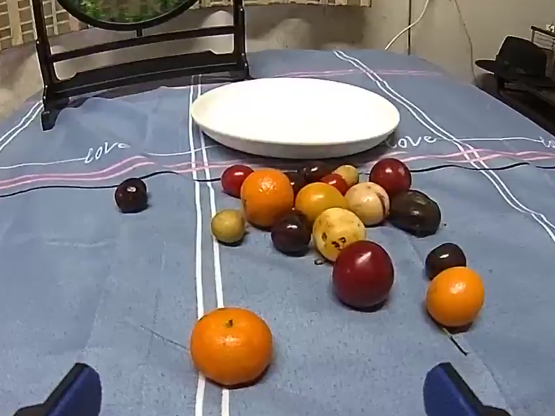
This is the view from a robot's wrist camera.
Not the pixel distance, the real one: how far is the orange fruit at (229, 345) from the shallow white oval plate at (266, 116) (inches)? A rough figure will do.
approximately 15 in
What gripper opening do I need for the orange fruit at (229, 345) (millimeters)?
approximately 43 mm
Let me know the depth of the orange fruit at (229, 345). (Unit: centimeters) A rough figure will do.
approximately 20 cm
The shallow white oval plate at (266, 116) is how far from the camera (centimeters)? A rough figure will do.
approximately 51 cm
